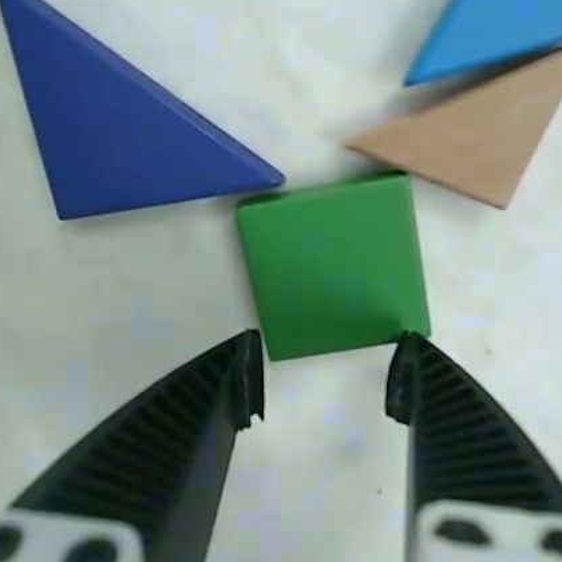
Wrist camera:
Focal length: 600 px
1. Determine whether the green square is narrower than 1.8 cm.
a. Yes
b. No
b.
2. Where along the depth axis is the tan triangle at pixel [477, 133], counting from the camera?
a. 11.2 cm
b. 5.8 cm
a.
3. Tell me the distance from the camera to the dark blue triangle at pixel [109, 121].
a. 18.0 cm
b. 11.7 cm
b.
